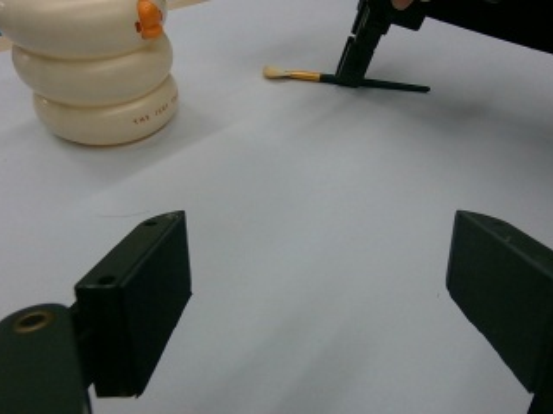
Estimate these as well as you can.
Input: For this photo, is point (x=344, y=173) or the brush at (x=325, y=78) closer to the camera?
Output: Point (x=344, y=173).
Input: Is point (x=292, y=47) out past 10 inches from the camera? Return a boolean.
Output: True
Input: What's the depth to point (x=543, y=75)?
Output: 16.3 inches.
